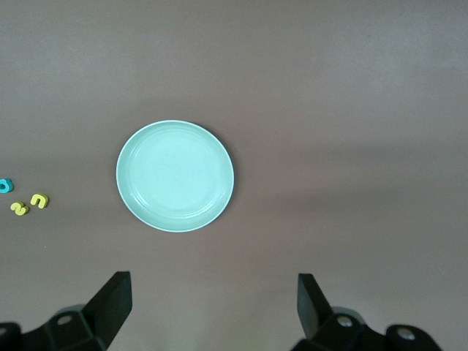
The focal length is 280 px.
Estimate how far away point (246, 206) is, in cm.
52.5
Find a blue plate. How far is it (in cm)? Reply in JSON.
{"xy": [176, 172], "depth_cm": 50.0}
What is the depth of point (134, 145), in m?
0.476
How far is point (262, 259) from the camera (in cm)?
55.7
